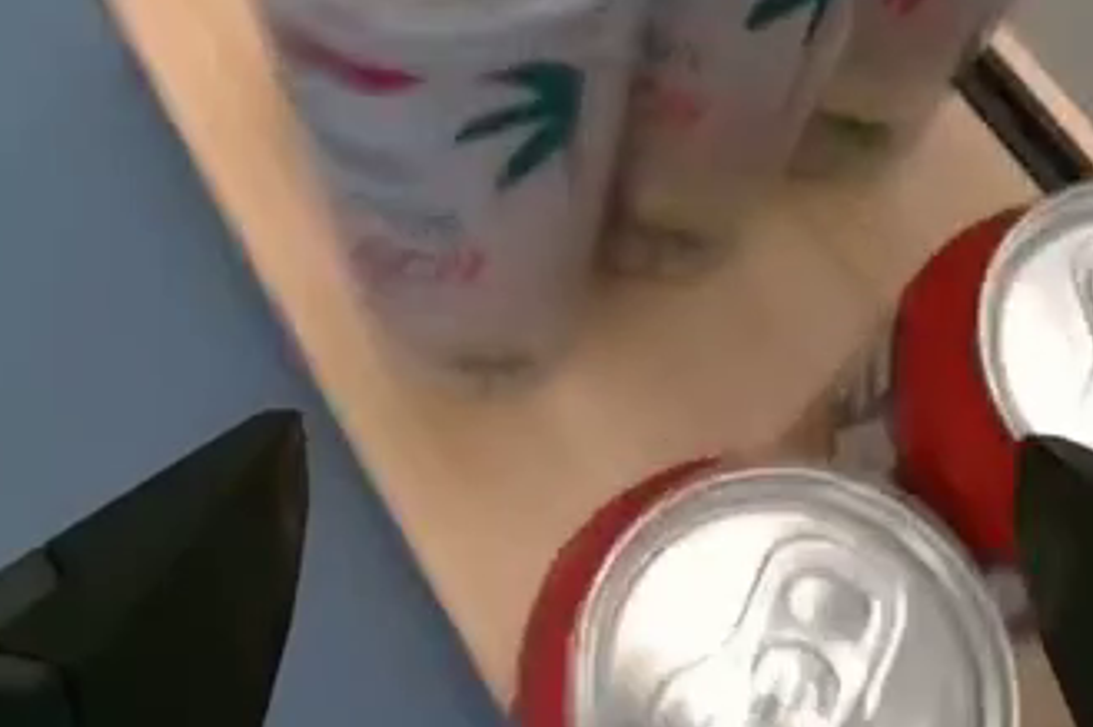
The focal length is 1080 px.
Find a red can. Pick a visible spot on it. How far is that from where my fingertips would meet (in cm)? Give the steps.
Where the fingertips would meet: at (679, 485), depth ≈ 10.9 cm
Red can: at (779, 675), depth ≈ 13.2 cm
Ahead = object depth - fingertip depth = 13.2 - 10.9 = 2.3 cm
Right of the fingertips ≈ 1.5 cm
Down from the fingertips ≈ 2.7 cm
Straight-line distance = √(ahead² + right² + down²) = √(2.3² + 1.5² + 2.7²) = 3.9 cm
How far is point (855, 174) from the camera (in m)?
0.288
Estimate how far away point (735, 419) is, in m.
0.263
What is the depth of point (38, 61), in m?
0.343
